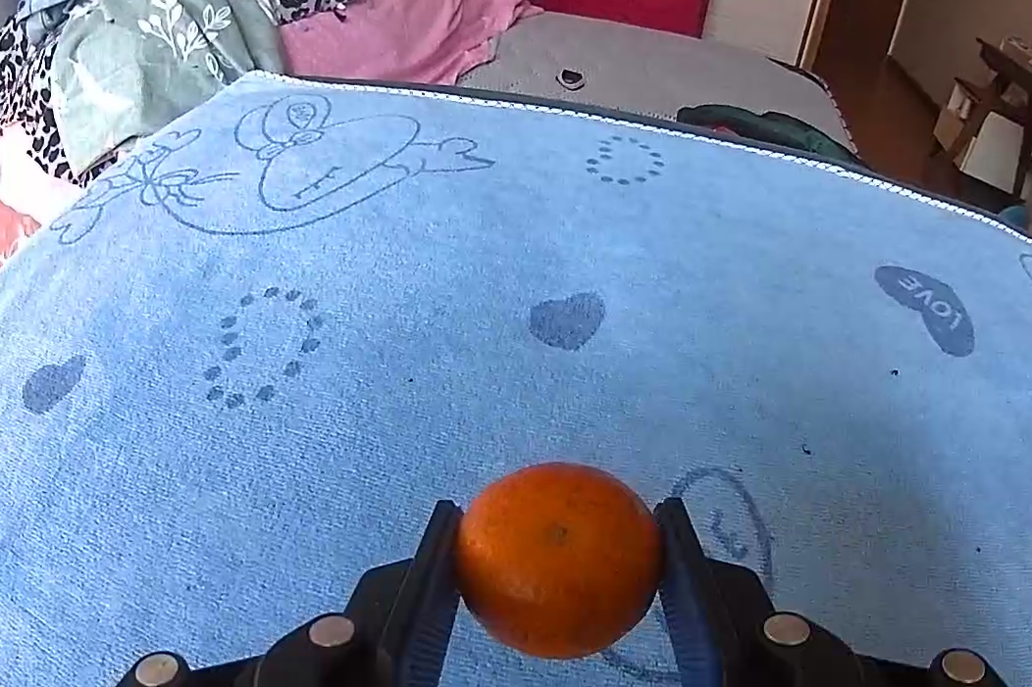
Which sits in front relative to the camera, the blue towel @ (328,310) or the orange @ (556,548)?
The orange

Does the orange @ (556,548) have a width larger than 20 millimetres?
Yes

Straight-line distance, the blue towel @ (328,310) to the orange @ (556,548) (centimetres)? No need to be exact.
19 centimetres

